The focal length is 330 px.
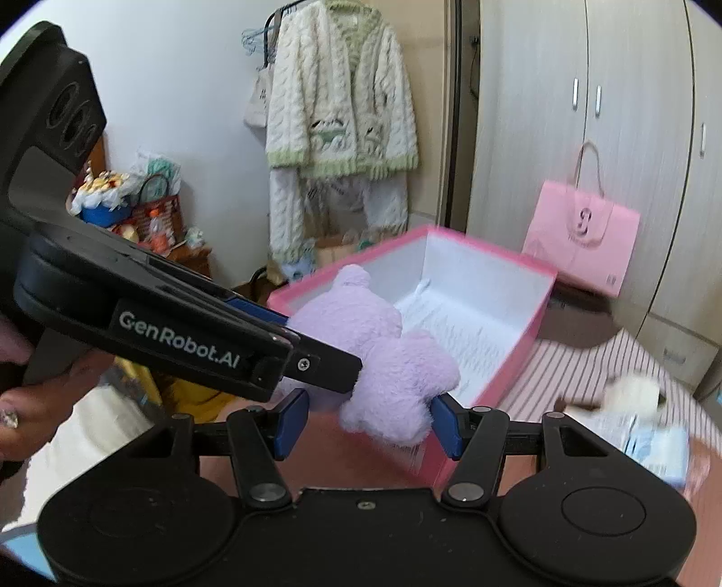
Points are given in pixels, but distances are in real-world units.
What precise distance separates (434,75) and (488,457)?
4.378 ft

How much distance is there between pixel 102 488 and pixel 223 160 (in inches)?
63.06

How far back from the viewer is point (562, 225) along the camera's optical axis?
0.81m

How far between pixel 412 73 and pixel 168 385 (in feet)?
5.03

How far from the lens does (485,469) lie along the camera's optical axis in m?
0.06

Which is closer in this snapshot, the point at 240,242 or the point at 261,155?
the point at 261,155

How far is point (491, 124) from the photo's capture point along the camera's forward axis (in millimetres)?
891

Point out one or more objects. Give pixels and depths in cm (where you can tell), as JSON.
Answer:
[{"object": "pink box", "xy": [537, 316]}, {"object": "plush", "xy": [397, 366], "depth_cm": 13.3}]

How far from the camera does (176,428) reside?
0.255ft

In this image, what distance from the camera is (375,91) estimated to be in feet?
3.22

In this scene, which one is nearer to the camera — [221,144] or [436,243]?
[436,243]

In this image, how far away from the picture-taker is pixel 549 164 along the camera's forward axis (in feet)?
2.74

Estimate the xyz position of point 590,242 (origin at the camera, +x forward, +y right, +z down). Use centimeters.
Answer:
(76.2, 61.8, -21.3)

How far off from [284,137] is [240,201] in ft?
2.33

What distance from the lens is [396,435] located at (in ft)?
0.42

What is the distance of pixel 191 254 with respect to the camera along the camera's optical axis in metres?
1.07

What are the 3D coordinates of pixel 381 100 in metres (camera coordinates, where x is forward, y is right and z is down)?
(1.011, 0.056, -0.774)

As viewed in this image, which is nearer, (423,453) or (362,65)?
(423,453)
